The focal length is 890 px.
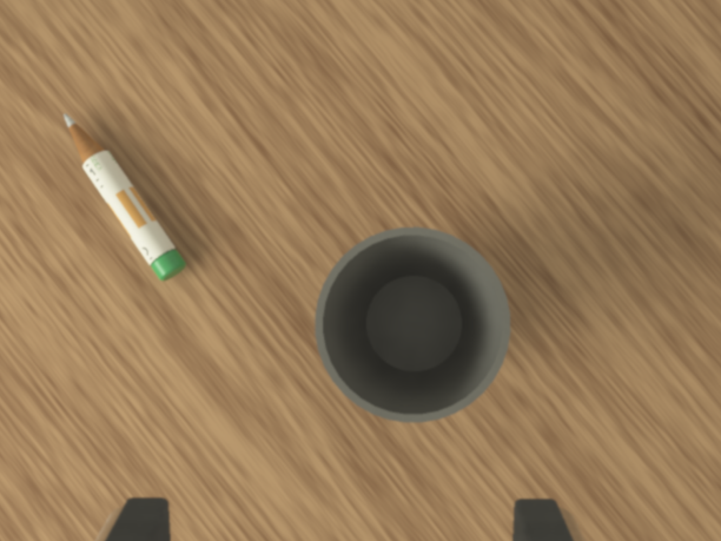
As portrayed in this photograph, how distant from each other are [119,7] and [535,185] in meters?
0.22

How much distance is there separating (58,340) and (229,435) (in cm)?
9.6

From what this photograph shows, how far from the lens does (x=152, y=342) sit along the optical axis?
1.410 feet

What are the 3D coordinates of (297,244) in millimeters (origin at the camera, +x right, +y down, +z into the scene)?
(-30, -12, 428)

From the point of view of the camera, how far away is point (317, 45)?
1.418 ft

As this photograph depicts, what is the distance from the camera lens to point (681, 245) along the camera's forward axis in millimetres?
415

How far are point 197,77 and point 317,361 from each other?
0.493ft

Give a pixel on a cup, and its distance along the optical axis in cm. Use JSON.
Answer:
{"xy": [412, 324], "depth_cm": 41.8}

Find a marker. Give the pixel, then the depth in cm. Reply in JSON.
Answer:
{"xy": [127, 205], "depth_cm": 42.0}

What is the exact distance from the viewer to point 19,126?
0.44 metres

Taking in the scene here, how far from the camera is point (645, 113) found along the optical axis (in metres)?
0.42

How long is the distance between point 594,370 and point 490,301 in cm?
9.9

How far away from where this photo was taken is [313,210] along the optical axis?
42.8 centimetres

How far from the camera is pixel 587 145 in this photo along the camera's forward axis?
42.1cm

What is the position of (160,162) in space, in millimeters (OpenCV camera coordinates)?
(-97, -53, 434)

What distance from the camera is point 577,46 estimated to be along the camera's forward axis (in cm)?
42.4
